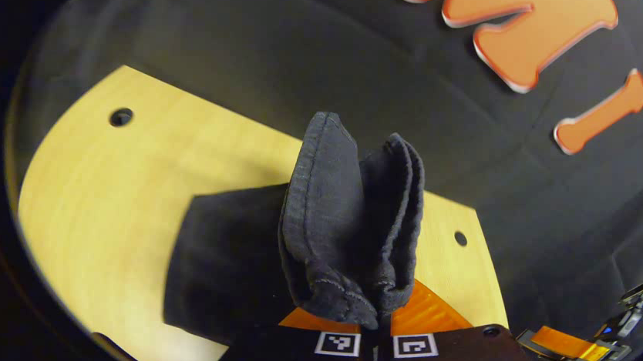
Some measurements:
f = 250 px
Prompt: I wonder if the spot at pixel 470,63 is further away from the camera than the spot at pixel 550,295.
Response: no

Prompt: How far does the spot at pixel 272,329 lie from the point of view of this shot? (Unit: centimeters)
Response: 7.5 centimeters

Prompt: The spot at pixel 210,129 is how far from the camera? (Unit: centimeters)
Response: 49.2 centimeters

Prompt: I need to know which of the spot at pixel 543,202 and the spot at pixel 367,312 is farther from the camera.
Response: the spot at pixel 543,202

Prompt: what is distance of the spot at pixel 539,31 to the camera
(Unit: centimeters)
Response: 18.4 centimeters

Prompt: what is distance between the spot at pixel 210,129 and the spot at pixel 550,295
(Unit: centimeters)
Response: 135.9 centimeters

